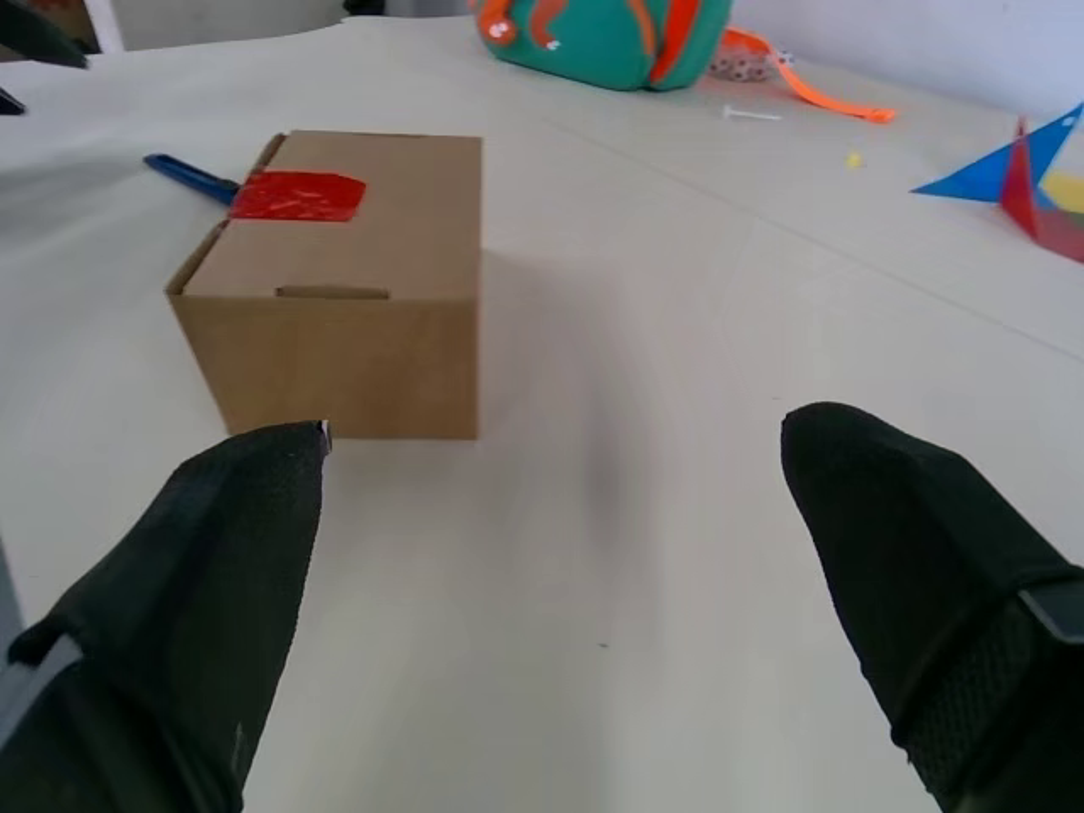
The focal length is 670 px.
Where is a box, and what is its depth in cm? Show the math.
Pixel: (341, 320)
Edges: (170, 282), (478, 286)
Apparent size = √((478 − 170)² + (286 − 282)²) = 308 px
Real size ≈ 8.4 cm
Depth = focal length × real size ÷ apparent size = 670 × 8.4 ÷ 308 = 18.3 cm
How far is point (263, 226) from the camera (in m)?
0.205
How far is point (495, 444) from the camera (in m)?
0.228
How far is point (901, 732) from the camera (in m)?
0.072
